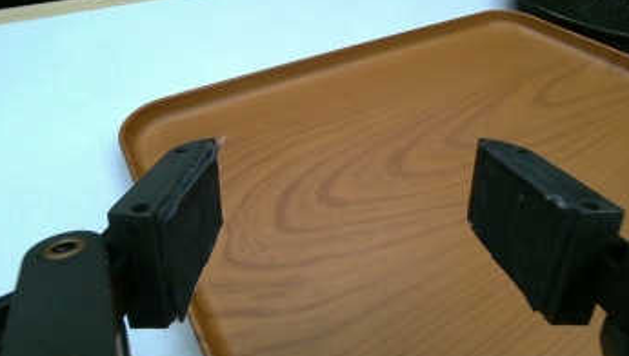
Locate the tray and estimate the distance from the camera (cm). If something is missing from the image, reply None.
(482, 84), 29.9 cm
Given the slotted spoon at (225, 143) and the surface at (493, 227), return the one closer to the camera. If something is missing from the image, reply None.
None
